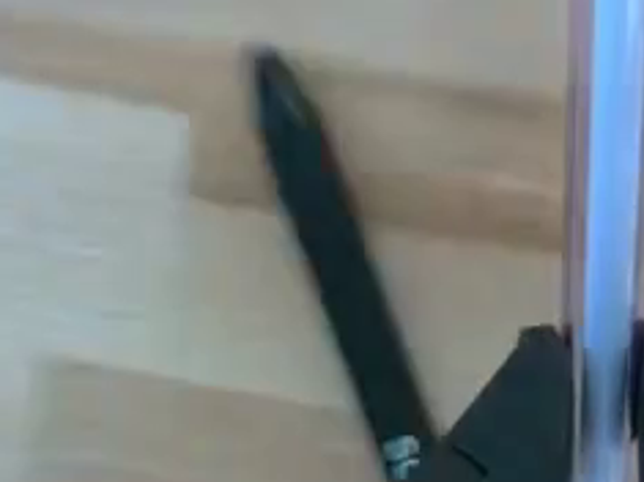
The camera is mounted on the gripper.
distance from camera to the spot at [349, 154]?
0.144 m.

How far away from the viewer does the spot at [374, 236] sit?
0.145 m.

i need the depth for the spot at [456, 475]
0.068 m.

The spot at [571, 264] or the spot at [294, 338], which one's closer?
The spot at [571, 264].

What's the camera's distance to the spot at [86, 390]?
0.162 m.

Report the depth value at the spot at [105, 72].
0.150 m.

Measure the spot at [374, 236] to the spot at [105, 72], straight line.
0.049 m.

